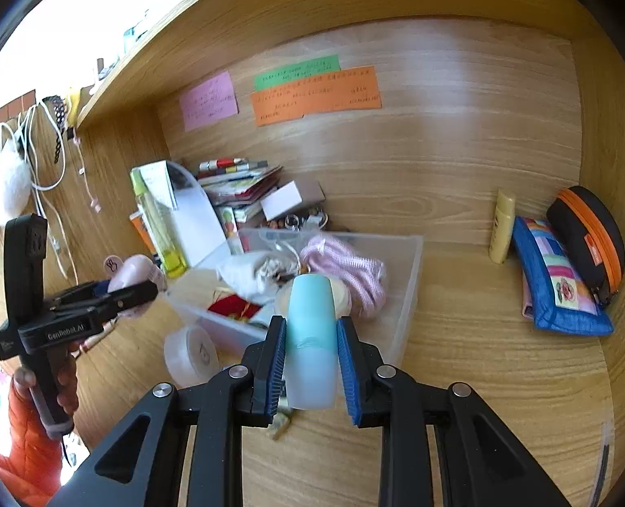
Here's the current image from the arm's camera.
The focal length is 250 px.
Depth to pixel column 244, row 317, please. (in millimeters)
275
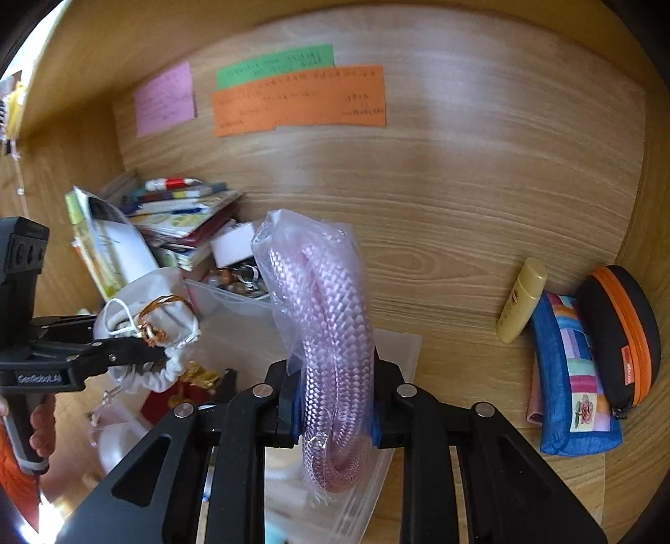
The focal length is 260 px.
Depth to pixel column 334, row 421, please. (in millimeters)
76
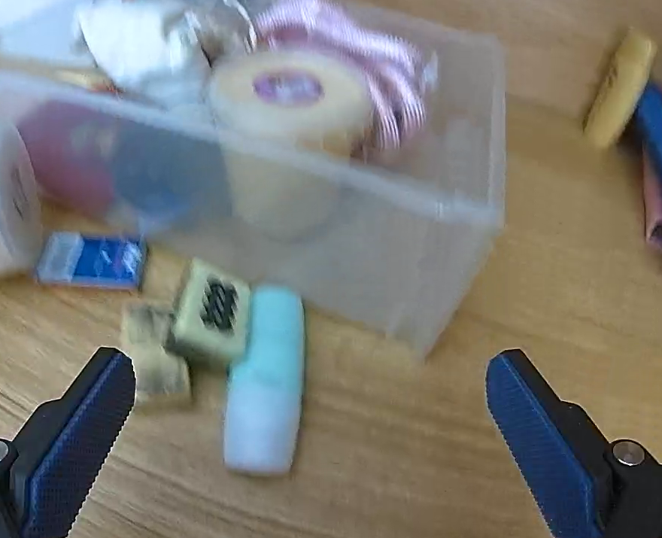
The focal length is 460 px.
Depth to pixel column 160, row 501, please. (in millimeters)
131
